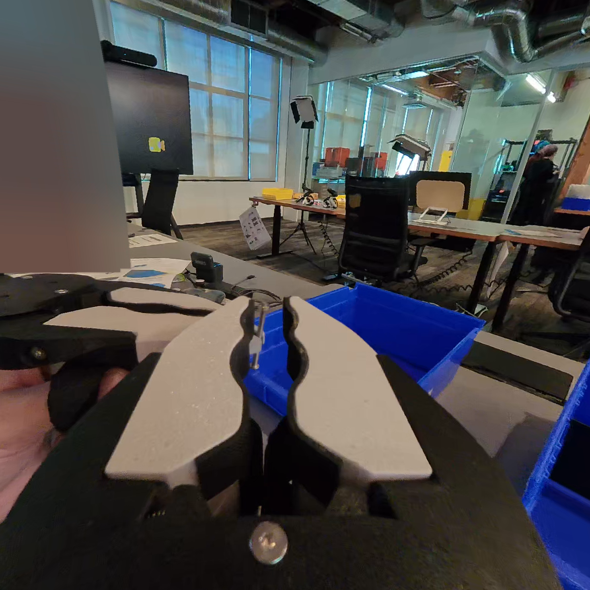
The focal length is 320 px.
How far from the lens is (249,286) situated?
0.916 metres

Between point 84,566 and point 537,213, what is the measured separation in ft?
21.807

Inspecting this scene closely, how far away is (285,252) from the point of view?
4254 millimetres

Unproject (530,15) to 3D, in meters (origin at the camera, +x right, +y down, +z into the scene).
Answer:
(2.846, -3.405, 4.550)

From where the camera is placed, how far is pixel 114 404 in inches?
2.84

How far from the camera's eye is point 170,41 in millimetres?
4722

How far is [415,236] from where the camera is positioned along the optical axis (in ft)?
8.252

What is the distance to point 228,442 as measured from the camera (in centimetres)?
6.6

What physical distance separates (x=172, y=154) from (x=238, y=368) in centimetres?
407.9

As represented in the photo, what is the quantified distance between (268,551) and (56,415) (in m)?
0.116

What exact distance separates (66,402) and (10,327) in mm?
38

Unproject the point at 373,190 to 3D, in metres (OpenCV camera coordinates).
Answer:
(0.479, -0.645, 2.150)

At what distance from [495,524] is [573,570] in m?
0.266

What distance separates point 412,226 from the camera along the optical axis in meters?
2.453

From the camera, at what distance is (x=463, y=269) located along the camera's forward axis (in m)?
4.063

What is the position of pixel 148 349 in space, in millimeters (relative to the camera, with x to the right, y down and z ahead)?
(-62, 23, 127)

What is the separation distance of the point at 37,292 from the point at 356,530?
0.175 meters

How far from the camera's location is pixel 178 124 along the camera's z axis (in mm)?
3564
